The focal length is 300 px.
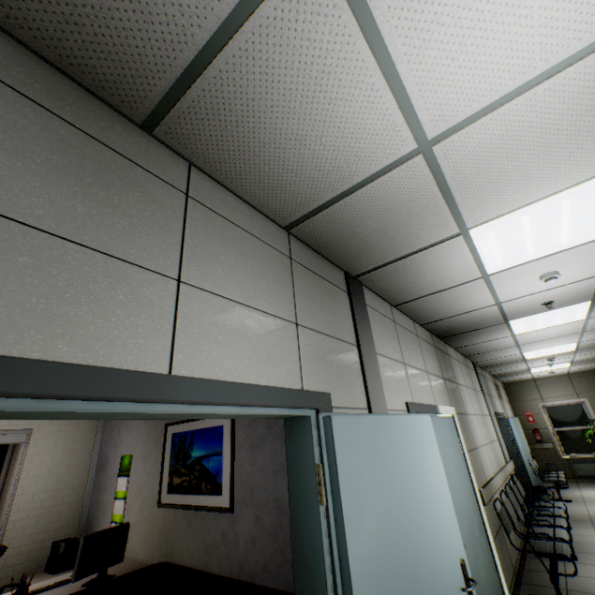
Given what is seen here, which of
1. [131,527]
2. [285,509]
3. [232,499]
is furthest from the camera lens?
[131,527]

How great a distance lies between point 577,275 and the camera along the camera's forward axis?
3219 mm

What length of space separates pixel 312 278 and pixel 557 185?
1718mm

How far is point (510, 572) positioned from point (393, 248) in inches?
179

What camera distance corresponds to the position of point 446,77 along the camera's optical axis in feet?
4.24

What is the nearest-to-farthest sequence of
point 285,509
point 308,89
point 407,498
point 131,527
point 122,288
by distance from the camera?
point 122,288 < point 308,89 < point 407,498 < point 285,509 < point 131,527

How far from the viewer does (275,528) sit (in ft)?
8.14

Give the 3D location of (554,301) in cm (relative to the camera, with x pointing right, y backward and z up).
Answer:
(333, -388, -5)

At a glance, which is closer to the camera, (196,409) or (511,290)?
(196,409)

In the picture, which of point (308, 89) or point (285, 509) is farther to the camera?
point (285, 509)

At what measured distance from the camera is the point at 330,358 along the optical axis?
6.76 feet

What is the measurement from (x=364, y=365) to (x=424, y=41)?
195cm

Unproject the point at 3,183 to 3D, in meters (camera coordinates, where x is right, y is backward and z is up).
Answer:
(-0.88, -0.90, 0.34)

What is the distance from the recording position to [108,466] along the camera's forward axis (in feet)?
14.7

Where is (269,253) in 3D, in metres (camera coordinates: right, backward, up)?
(-0.18, -1.90, 0.28)

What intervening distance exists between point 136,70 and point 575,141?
2212 millimetres

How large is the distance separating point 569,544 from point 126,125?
6375 millimetres

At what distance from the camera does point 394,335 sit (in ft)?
10.8

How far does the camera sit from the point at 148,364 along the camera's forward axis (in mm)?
1065

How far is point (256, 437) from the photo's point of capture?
9.47 feet

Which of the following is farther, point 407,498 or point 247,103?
point 407,498

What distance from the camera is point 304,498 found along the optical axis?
1.56 metres

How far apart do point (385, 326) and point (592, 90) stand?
7.30ft
